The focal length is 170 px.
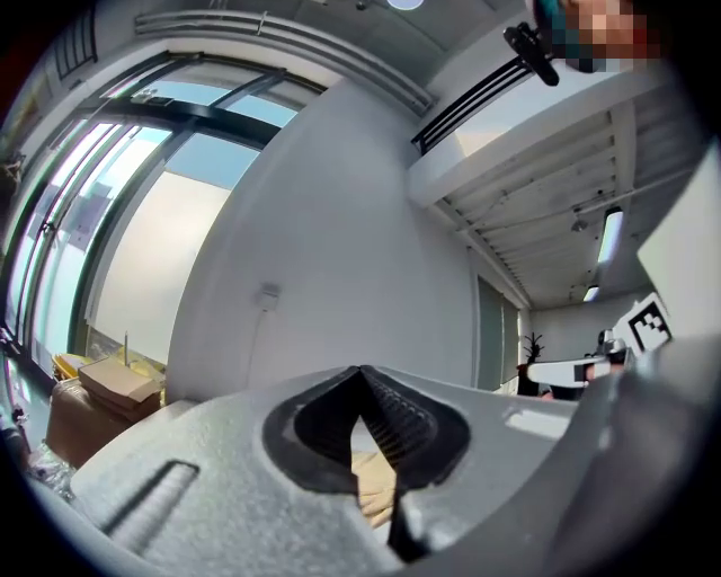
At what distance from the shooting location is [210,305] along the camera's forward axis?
0.588 m

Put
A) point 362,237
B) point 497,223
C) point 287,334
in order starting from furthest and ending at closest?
point 497,223 → point 362,237 → point 287,334

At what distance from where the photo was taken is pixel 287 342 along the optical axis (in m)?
0.733

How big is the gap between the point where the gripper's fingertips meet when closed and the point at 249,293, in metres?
0.767

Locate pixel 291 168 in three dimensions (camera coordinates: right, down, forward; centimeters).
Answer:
(-42.8, -73.1, 89.8)

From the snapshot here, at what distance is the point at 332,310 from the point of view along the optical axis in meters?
0.877

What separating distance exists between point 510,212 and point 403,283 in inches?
66.63

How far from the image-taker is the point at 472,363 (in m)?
1.536

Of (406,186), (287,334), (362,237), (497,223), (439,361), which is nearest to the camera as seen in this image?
(287,334)

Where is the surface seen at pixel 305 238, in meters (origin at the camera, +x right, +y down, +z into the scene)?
(-0.290, -0.252, 0.875)

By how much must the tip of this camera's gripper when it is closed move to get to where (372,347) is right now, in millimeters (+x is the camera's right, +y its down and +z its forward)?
(67, 314, 842)

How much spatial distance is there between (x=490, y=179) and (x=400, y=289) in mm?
1428

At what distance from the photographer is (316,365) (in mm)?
772

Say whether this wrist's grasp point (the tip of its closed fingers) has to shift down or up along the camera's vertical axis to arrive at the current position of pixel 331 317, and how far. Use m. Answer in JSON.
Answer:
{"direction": "down", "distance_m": 0.116}

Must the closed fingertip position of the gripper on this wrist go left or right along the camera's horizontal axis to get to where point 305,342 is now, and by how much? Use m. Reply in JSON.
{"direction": "left", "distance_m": 0.267}

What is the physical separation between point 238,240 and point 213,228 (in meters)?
0.142

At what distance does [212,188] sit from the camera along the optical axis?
88.7cm

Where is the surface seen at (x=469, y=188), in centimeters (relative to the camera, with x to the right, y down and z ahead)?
(111.0, -97.5, 140.5)

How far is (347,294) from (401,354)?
1.781 feet

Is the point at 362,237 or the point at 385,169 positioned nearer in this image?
the point at 362,237

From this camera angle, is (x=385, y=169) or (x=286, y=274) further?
(x=385, y=169)

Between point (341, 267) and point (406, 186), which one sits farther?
point (406, 186)

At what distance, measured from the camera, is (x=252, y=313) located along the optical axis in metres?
0.680

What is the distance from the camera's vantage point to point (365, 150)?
129.1 cm

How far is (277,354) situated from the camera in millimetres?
696

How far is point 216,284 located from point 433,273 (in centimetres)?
148.9

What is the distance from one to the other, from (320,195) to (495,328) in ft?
10.880
